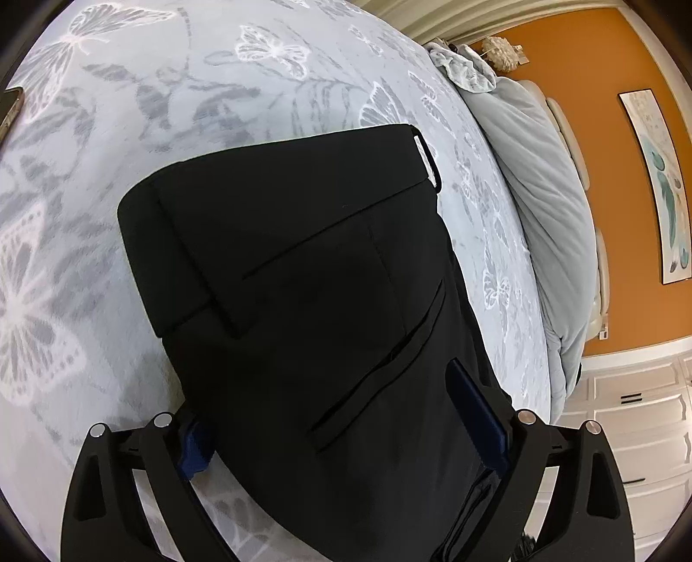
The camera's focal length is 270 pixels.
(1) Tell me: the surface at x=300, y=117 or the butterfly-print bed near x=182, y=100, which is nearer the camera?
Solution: the butterfly-print bed near x=182, y=100
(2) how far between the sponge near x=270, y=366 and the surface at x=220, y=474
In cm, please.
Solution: not in view
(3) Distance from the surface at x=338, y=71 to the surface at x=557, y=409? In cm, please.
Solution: 152.1 centimeters
